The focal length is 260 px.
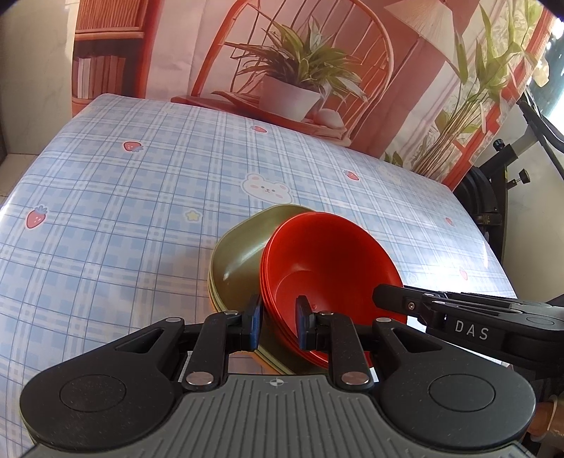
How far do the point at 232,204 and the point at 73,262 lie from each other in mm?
182

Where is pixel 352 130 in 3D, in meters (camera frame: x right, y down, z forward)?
(0.202, -0.286, 0.643)

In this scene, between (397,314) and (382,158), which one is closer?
(397,314)

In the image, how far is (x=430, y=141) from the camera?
26.26 inches

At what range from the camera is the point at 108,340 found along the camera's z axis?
15.5 cm

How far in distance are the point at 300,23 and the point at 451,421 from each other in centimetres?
59.8

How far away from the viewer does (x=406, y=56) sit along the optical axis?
0.46m

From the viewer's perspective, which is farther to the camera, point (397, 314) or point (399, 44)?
point (399, 44)

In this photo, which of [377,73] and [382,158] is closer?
[377,73]

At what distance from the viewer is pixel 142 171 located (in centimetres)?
27.7

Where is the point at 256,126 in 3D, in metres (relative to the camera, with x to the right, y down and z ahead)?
(-0.038, -0.202, 0.449)

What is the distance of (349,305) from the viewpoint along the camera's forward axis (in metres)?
0.20

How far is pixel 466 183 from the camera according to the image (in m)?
0.86

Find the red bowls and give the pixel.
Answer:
(327, 271)

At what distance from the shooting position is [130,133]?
316mm

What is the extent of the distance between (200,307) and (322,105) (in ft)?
1.80

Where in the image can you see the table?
(123, 211)

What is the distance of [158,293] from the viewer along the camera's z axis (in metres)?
0.20

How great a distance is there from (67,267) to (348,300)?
0.793ft
